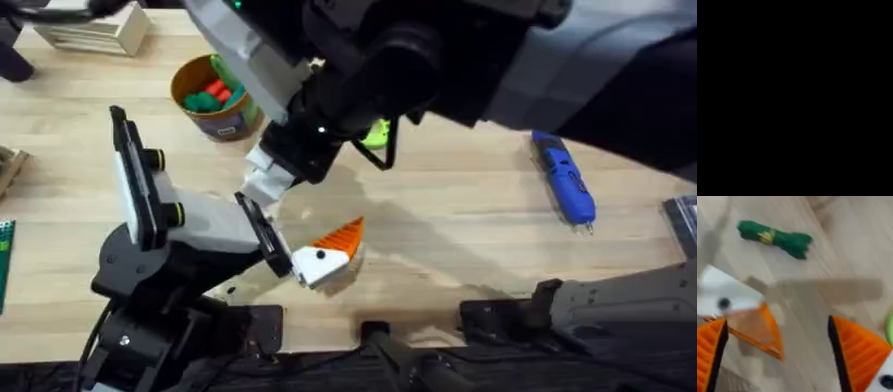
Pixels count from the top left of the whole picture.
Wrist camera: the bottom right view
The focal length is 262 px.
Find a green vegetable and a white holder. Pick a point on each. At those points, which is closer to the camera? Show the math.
Green vegetable: pixel (775, 237), depth ~ 34.8 cm
White holder: pixel (722, 294), depth ~ 21.0 cm
Comparison: 21.0 < 34.8
Closer: white holder
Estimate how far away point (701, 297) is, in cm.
21.0
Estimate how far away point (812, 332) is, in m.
0.378
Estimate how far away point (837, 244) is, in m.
0.364
